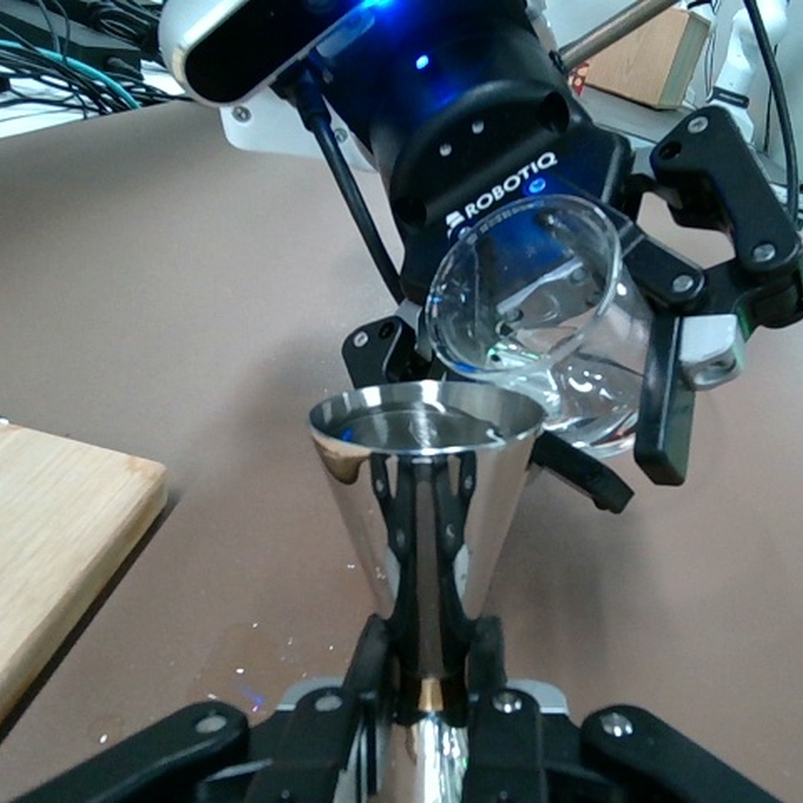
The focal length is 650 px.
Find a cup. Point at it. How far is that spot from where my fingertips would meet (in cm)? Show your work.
Where the fingertips would meet: pixel (433, 653), depth ≈ 16.4 cm
Cup: pixel (537, 313), depth ≈ 18.8 cm
Ahead = object depth − fingertip depth = 18.8 − 16.4 = 2.4 cm
Right of the fingertips ≈ 2.9 cm
Down from the fingertips ≈ -9.0 cm
Distance = √(ahead² + right² + down²) = √(2.4² + 2.9² + (-9.0)²) = 9.8 cm
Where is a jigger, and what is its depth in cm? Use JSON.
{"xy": [425, 459], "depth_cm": 11.1}
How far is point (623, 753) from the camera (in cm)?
10.2
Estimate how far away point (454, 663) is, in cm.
13.3
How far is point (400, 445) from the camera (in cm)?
13.9
